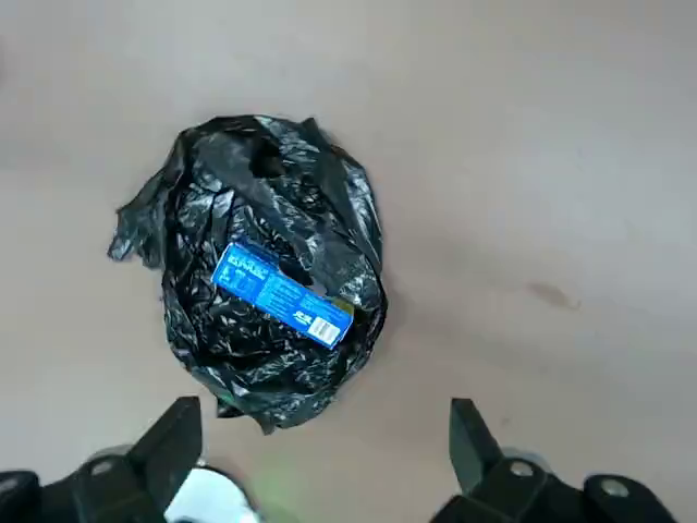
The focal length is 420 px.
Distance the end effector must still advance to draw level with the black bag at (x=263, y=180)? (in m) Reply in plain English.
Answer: I'd say 0.300 m.
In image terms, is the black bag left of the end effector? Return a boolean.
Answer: true
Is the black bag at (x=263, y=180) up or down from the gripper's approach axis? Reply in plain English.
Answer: The gripper should go up.
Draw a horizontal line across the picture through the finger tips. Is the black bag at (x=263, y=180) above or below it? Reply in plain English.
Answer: The black bag at (x=263, y=180) appears above the finger tips in the picture.
